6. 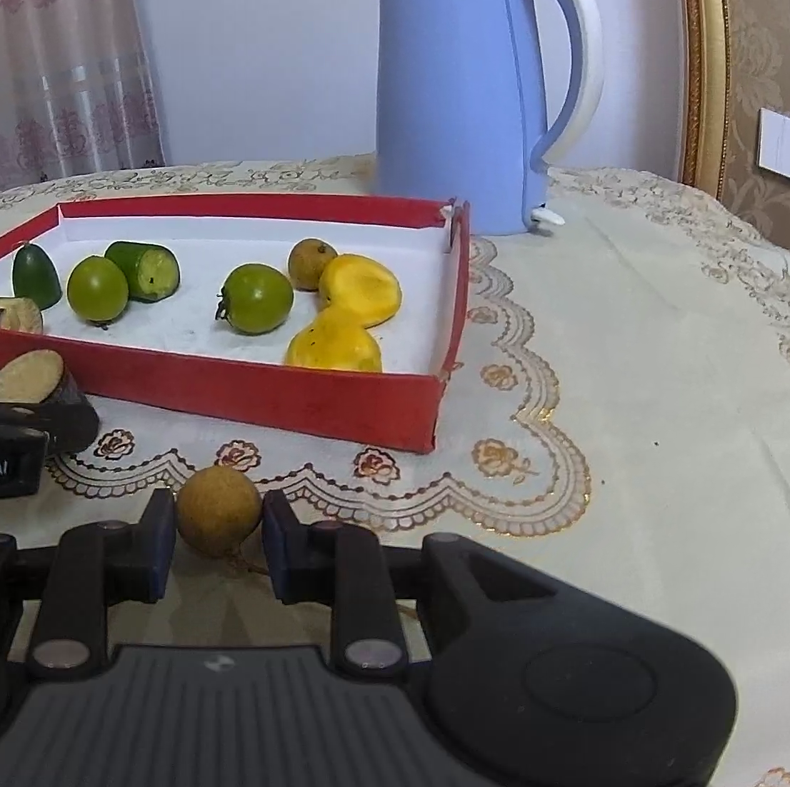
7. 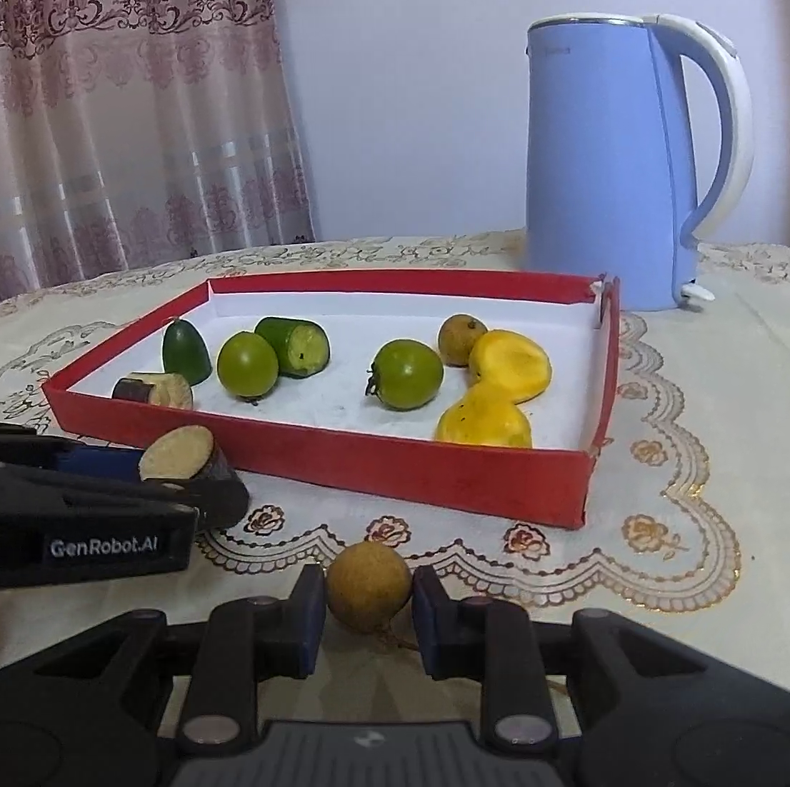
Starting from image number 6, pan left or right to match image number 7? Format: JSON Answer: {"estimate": "left"}
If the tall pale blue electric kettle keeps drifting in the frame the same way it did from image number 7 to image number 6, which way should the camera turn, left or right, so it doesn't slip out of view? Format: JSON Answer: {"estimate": "left"}
